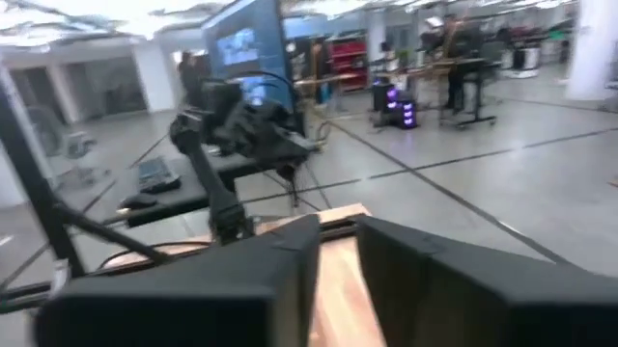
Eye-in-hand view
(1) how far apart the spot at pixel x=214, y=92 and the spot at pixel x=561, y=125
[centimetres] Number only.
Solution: 546
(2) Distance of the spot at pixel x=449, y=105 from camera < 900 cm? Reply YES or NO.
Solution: YES
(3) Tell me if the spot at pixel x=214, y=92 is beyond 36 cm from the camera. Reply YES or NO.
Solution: YES
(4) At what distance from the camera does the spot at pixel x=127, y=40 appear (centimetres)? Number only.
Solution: 423
